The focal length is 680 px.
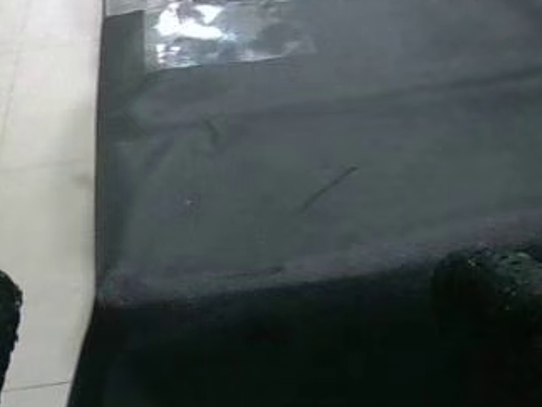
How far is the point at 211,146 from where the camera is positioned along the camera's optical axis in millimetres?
221

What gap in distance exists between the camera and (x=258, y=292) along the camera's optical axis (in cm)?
17.3

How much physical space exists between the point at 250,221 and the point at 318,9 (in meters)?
0.134

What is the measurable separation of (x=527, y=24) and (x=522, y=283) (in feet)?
0.664

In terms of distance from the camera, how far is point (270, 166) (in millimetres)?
211

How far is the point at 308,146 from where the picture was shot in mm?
218

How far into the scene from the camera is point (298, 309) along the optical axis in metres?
0.171

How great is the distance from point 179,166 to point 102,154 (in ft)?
0.099

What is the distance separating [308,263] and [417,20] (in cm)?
13.9

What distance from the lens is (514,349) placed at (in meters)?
0.084

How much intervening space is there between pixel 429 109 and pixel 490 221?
5.7 centimetres

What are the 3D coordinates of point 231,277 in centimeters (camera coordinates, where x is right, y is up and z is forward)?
(-1.0, -1.9, 17.6)

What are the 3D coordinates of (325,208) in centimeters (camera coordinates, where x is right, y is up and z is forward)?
(1.5, -0.2, 19.4)

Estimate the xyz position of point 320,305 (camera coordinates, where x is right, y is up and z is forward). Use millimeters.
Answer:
(12, -25, 170)

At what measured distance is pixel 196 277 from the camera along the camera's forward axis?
0.579ft

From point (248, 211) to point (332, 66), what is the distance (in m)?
0.084

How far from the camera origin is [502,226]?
18.3cm

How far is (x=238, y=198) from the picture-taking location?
200 millimetres
